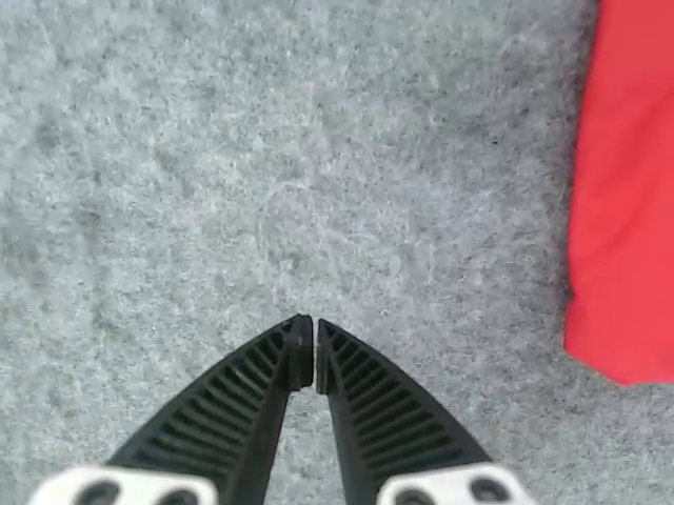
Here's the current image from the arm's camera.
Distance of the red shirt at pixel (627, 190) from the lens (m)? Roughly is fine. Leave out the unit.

0.17

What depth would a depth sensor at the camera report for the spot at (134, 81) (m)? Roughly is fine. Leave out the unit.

0.18

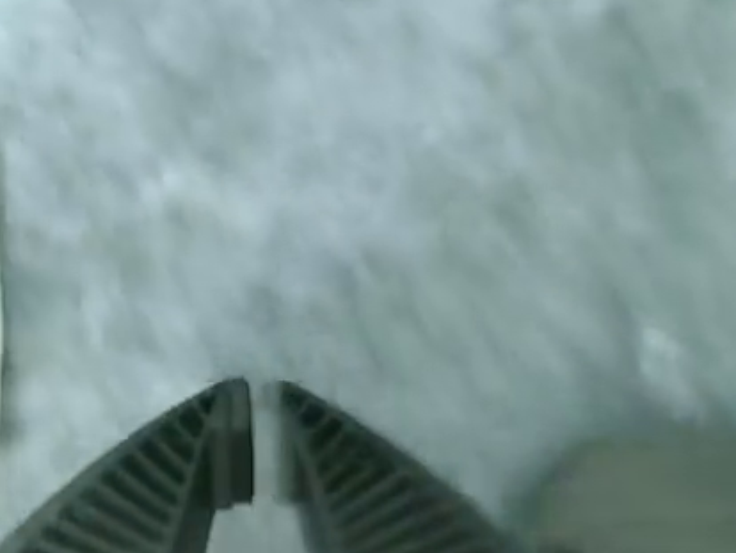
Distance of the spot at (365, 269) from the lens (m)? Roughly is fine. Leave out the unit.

0.12

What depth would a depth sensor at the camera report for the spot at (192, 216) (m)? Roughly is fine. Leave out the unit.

0.11

